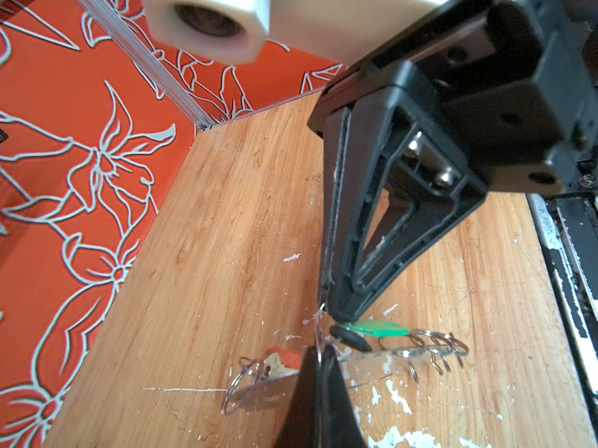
(1) what's the real distance the spot at pixel <65, 323> to the spot at pixel <552, 127>
[A] 485 millimeters
[B] 717 millimeters
Solution: [B]
(2) Depth of the spot at pixel <552, 127> from the viewer?
[A] 145 millimeters
[B] 99 millimeters
[C] 68 millimeters
[D] 211 millimeters
Solution: [C]
(3) Distance from the spot at pixel <566, 113> to the spot at pixel <462, 180>?
[A] 110 millimeters
[B] 61 millimeters
[C] 34 millimeters
Solution: [C]
(4) depth of the spot at pixel <128, 252>
[A] 302 millimeters
[B] 621 millimeters
[C] 147 millimeters
[D] 71 millimeters
Solution: [B]
(5) Work out which of the spot at pixel <65, 323> and the spot at pixel <462, 180> is closer to the camera.
[A] the spot at pixel <65, 323>
[B] the spot at pixel <462, 180>
Solution: [B]
(6) Which has the larger distance to the camera, the spot at pixel <566, 113> or the spot at pixel <531, 416>?
[A] the spot at pixel <566, 113>
[B] the spot at pixel <531, 416>
Solution: [B]
(7) quick q: the spot at pixel <567, 40> under 40 millimeters from the cam?
[A] Yes
[B] No
Solution: [B]
